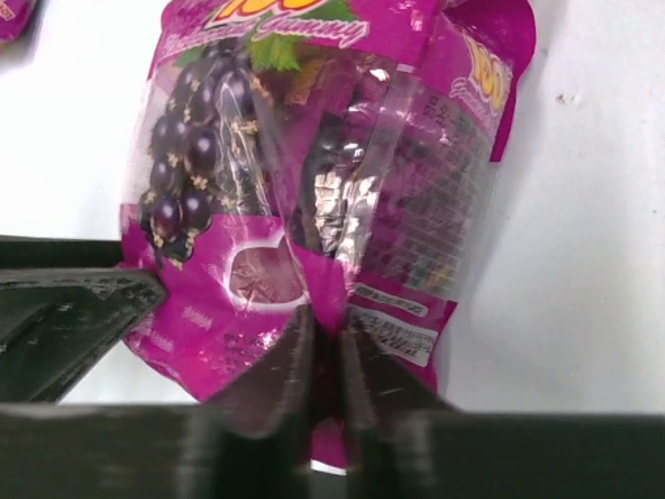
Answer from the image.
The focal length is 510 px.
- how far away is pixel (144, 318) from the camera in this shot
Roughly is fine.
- 18 cm
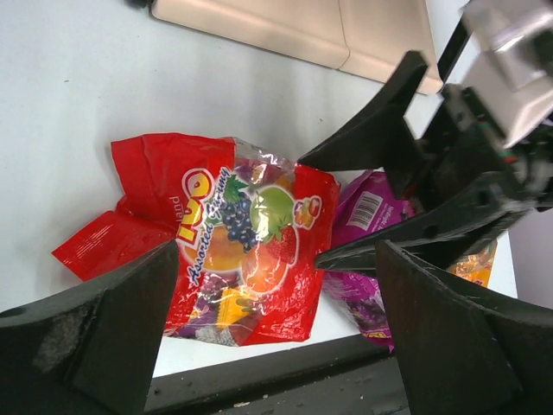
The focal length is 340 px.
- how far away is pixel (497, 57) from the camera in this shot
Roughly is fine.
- 17 cm
